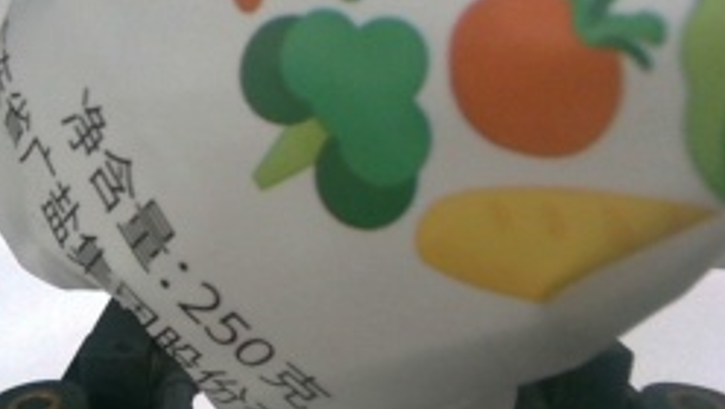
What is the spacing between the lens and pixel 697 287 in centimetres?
21.0

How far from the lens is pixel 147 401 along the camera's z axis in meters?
0.072

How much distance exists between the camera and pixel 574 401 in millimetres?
74

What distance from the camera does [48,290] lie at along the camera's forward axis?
27.6 centimetres

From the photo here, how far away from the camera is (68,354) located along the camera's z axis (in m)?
0.233

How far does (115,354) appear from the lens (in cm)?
7.1

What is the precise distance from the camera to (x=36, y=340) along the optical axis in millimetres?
246

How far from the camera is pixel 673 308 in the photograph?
20.5 centimetres
